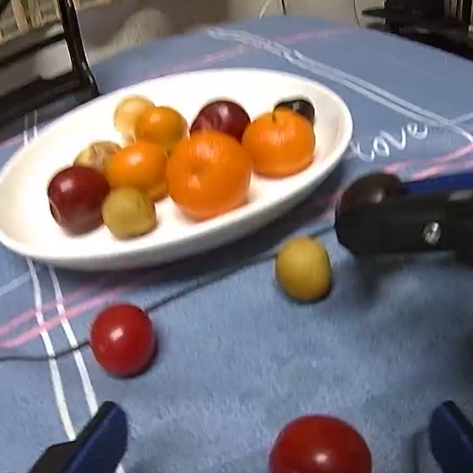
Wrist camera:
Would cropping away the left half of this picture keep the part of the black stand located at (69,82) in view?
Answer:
no
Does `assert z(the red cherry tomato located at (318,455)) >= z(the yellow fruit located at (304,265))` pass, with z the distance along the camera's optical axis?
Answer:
no
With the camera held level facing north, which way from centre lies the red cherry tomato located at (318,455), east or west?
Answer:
east
